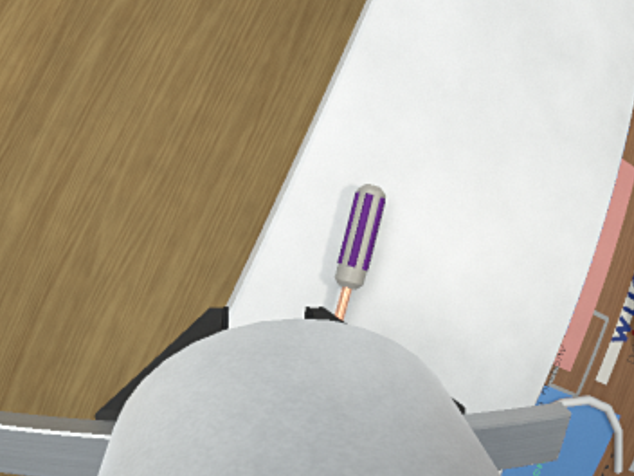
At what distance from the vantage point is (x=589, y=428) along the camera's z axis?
1.012 ft

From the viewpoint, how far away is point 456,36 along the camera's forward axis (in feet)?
0.94

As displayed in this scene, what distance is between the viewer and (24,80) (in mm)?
1013

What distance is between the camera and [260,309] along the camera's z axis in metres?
0.27

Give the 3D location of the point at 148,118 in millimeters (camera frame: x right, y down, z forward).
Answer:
(-337, -241, 1071)

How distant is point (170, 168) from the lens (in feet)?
3.55

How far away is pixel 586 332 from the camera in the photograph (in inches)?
12.02

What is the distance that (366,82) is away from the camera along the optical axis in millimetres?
275

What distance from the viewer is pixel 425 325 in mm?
283

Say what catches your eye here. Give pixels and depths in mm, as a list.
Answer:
- screwdriver (359, 242): 259 mm
